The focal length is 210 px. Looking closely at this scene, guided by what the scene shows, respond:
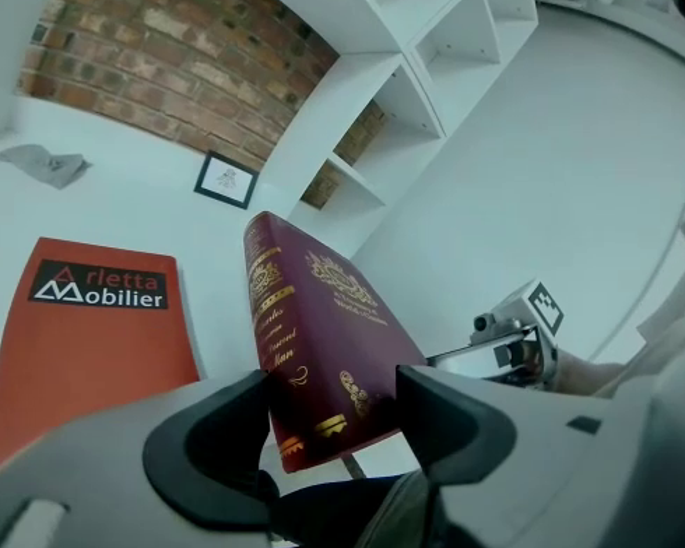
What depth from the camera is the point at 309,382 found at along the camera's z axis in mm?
99

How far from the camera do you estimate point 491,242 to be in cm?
69.4

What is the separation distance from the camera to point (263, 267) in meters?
0.139

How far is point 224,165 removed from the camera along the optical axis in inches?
18.31

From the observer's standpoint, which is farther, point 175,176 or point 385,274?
point 385,274

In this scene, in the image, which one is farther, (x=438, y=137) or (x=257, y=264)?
(x=438, y=137)

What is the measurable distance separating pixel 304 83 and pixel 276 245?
0.624 m

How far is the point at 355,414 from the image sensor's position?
96 mm

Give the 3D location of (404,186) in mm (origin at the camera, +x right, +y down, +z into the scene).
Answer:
(180, -250, 571)

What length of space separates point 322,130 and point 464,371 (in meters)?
0.472

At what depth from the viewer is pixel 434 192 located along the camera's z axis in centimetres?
84.9

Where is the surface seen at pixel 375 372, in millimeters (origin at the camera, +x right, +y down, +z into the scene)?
(20, 59, 120)

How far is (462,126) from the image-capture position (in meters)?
0.782

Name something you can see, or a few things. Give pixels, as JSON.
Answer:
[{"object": "orange book", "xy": [91, 339]}, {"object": "grey scrap", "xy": [45, 165]}]

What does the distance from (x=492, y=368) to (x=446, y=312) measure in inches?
26.27

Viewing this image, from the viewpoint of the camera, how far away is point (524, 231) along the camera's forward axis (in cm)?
62.2

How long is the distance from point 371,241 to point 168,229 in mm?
847

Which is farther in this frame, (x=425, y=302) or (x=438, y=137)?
(x=425, y=302)
